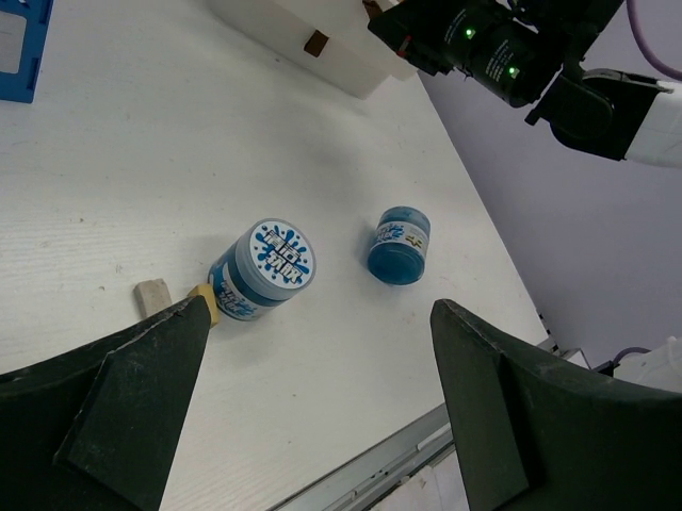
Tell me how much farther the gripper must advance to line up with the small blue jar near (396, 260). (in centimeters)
21.2 centimeters.
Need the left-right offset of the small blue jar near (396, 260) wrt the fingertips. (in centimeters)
Right 7.4 centimeters.
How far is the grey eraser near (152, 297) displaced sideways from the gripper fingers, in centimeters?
Left 12.9 centimeters.
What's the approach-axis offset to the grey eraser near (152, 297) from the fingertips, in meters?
0.091 meters.
